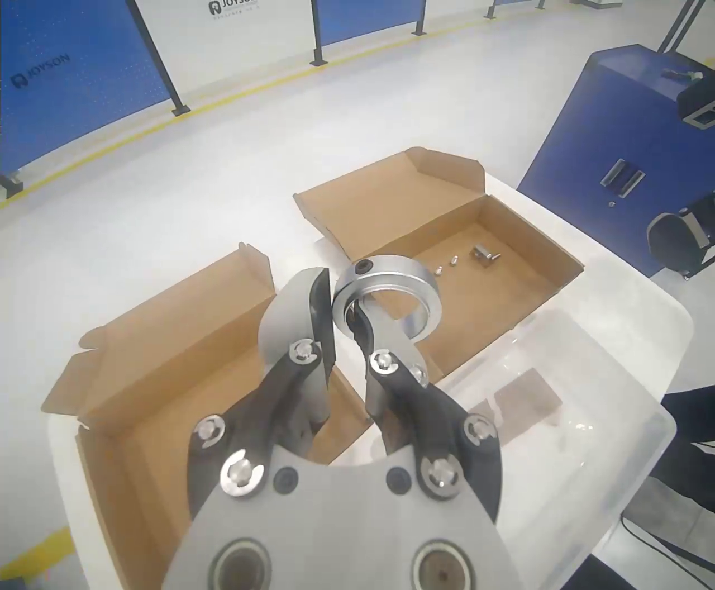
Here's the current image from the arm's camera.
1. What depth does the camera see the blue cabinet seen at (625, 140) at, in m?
It's roughly 0.787 metres from the lens.
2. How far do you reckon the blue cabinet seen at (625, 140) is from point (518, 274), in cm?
81.7 centimetres
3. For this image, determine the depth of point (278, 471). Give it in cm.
6.1 centimetres or so.
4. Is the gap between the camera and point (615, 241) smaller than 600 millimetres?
no
